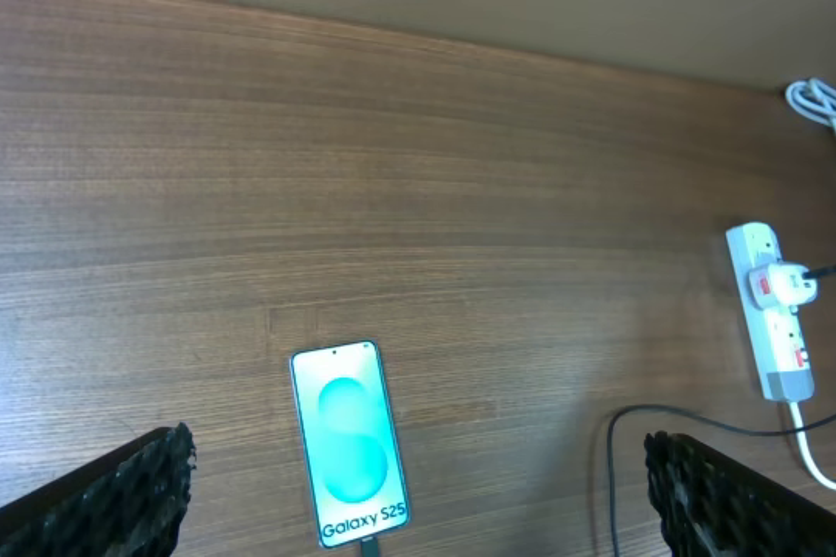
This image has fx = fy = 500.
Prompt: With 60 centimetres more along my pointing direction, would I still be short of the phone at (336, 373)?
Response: No.

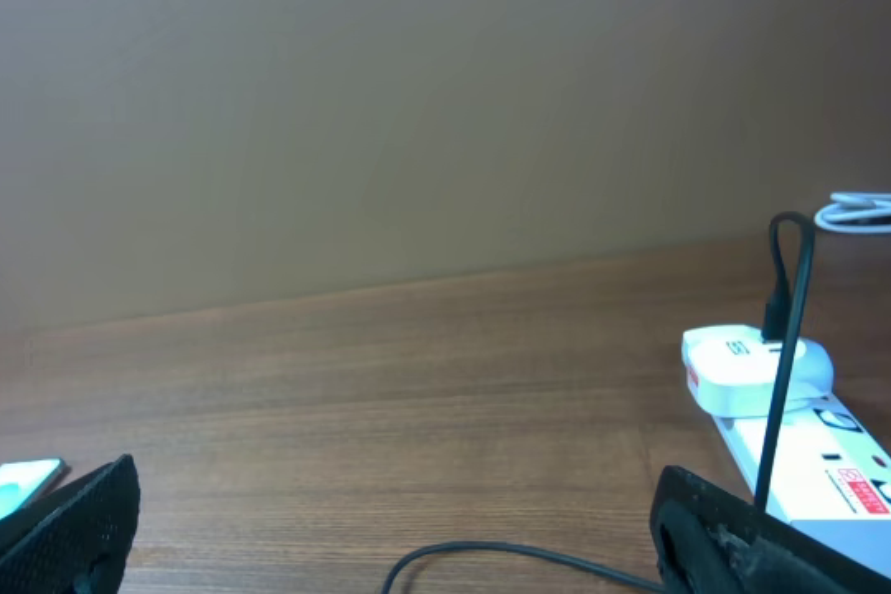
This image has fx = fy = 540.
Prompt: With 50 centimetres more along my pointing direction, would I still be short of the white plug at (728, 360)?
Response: No.

